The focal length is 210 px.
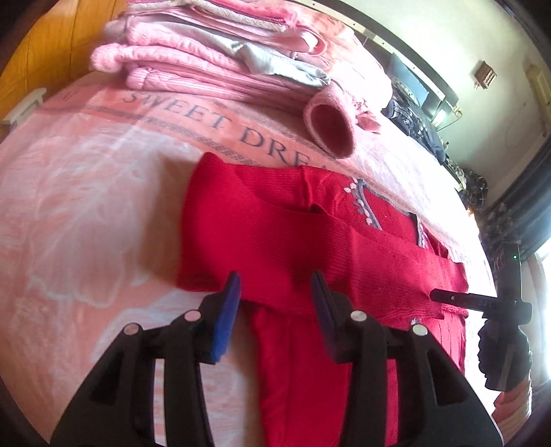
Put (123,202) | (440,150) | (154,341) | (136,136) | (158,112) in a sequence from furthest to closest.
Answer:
(440,150)
(158,112)
(136,136)
(123,202)
(154,341)

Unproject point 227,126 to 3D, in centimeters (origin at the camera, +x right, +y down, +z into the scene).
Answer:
(-6.9, -13.9, 26.8)

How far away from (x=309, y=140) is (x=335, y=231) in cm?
20.4

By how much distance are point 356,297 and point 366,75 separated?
0.74 meters

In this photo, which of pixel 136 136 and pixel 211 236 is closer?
pixel 211 236

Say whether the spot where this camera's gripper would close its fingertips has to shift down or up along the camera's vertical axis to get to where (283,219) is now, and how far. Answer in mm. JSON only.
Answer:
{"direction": "up", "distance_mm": 41}

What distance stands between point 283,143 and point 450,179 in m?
1.92

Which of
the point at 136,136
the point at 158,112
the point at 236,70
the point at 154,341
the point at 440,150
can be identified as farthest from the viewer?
the point at 440,150

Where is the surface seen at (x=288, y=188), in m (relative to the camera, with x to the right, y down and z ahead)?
(0.014, -0.044, 0.246)

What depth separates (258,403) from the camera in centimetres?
11.2

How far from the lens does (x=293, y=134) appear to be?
1.083ft

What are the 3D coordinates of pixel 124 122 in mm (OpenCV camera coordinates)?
(-196, -133, 196)

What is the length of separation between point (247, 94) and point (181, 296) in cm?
34.3

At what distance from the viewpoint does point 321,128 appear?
32.3cm

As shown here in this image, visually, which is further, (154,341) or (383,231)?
(383,231)

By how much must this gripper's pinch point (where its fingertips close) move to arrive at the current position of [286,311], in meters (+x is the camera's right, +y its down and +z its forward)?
(0.008, 0.033, 0.026)

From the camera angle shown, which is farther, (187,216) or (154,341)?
(187,216)

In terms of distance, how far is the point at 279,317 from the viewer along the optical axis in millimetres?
155

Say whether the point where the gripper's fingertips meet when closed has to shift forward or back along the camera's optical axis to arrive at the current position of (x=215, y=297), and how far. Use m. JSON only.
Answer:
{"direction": "back", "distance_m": 0.040}

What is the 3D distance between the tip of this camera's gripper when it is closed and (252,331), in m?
0.05

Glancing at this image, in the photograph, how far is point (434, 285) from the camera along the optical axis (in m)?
0.26

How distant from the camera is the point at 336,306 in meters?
0.08

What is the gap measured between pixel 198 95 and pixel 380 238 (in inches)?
14.11

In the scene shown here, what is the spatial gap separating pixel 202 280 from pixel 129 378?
107 millimetres

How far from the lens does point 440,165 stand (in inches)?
40.16

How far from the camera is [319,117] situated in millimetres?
309

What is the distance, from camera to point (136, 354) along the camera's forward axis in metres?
0.05
